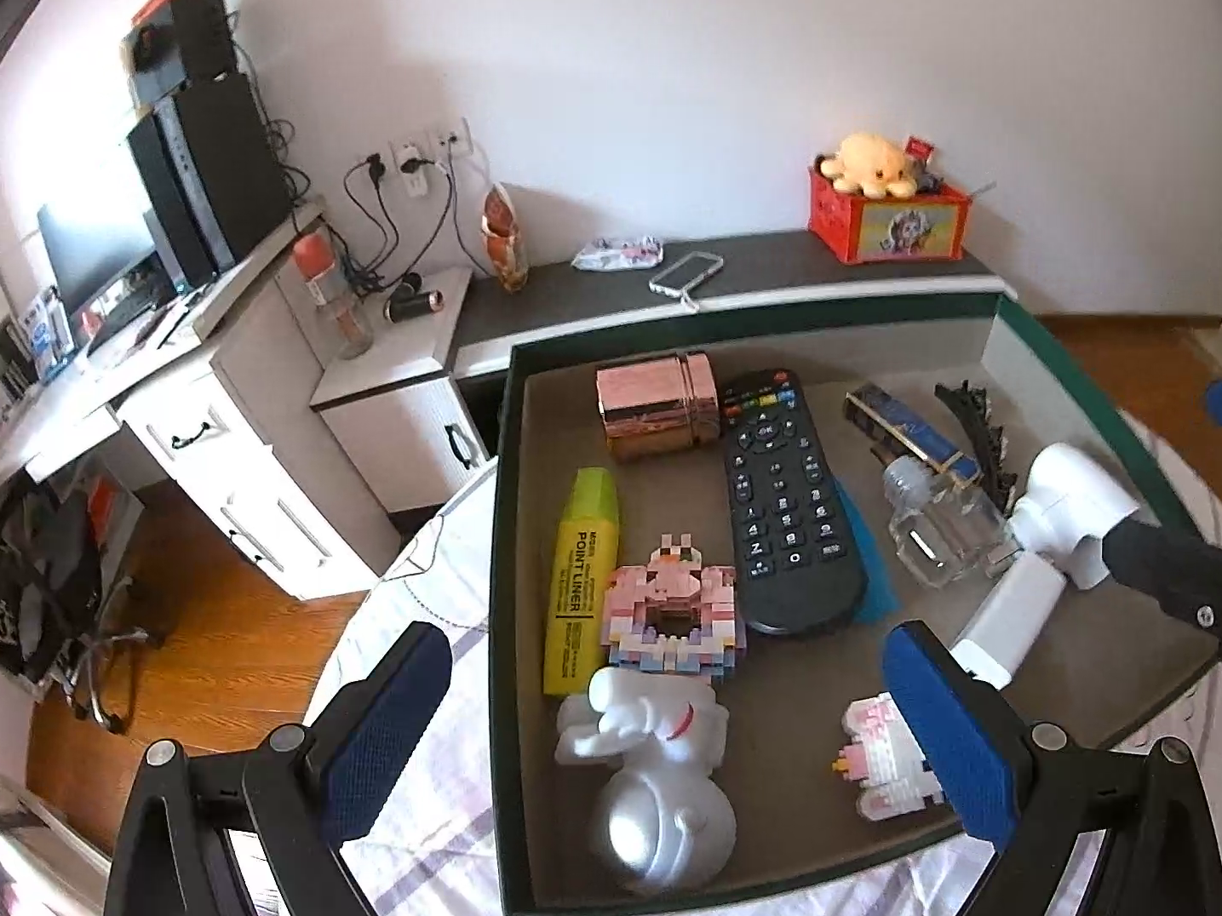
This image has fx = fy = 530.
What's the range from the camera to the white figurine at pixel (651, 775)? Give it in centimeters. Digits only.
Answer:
12.7
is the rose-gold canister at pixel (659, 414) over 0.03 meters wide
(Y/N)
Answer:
Y
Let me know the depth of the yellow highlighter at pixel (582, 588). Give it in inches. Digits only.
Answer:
7.8
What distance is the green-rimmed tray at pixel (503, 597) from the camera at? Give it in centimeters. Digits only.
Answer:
16.0
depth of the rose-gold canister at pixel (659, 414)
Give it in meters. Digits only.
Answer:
0.228
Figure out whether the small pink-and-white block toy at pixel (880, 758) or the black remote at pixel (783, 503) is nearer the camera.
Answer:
small pink-and-white block toy
